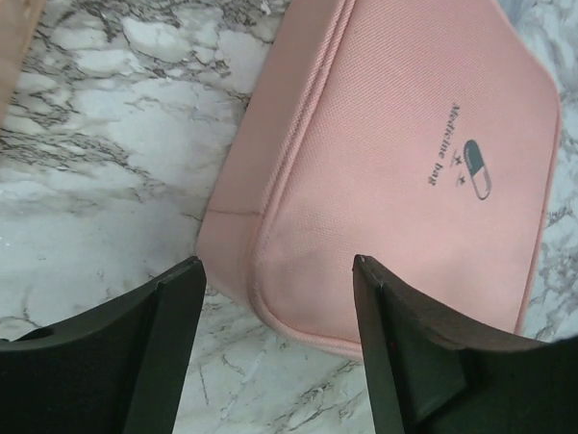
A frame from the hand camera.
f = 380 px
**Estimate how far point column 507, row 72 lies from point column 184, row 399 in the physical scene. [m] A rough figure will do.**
0.31m

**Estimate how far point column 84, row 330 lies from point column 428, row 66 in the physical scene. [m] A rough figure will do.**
0.21m

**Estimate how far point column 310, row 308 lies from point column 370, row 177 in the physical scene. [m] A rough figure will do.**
0.07m

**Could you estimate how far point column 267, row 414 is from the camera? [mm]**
287mm

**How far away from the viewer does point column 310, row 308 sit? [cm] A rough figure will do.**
18cm

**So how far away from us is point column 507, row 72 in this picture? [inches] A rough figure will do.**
10in

